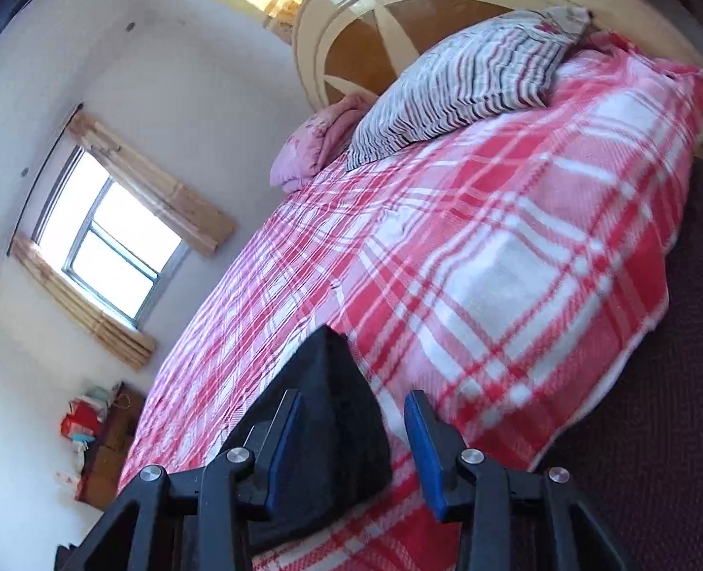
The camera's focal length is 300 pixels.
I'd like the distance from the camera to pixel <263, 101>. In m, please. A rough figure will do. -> Approximately 2.05 m
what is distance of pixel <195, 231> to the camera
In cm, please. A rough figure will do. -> Approximately 206 cm
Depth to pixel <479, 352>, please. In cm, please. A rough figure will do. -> Approximately 11 cm
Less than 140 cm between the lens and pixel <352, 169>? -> Yes
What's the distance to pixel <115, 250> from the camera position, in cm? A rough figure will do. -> Approximately 205 cm
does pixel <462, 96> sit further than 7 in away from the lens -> Yes
